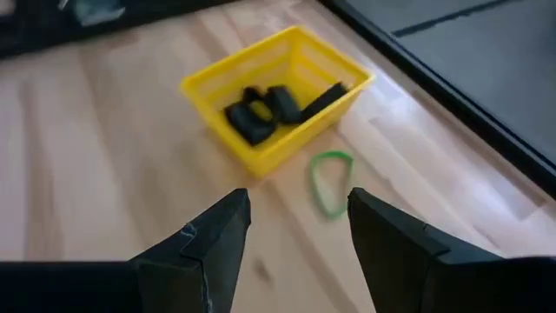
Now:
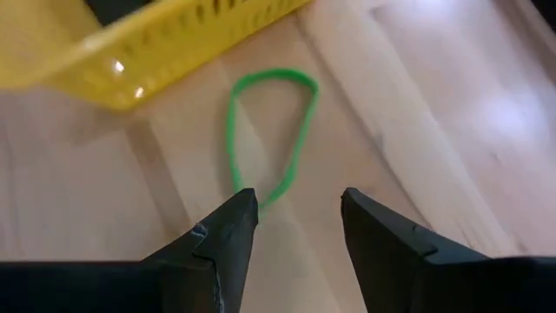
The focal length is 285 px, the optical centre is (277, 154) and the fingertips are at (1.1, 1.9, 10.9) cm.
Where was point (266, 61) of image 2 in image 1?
[324, 149]
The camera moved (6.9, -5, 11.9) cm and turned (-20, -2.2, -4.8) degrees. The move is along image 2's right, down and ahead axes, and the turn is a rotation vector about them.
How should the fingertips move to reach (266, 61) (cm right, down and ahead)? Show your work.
Match in image 1: (324, 149)
Lens distortion: small
With the camera's turn undone = (324, 149) rotated by (20, 2.2, 4.8) degrees = (344, 49)
Disparity in x = 344 - 266 = 78 px
Pixels from centre = 344 - 277 = 67 px
Depth = (focal length * move right - pixels from centre * move ahead) / disparity = (285 * 6.9 - 67 * 11.9) / 78 = (1966.5 - 797.3) / 78 = 1169.2 / 78 = 15.0 cm
Right of the camera = (x - centre x) * depth / focal length = (266 - 277) * 15.0 / 285 = -0.6 cm
Down from the camera = (y - centre y) * depth / focal length = (61 - 154) * 15.0 / 285 = -4.9 cm
From the fingertips = (right, down, depth) - fingertips = (-0.6, -4.9, 15.0) - (1.1, 1.9, 10.9) = (-1.7, -6.8, 4.1) cm
Between the fingers? no
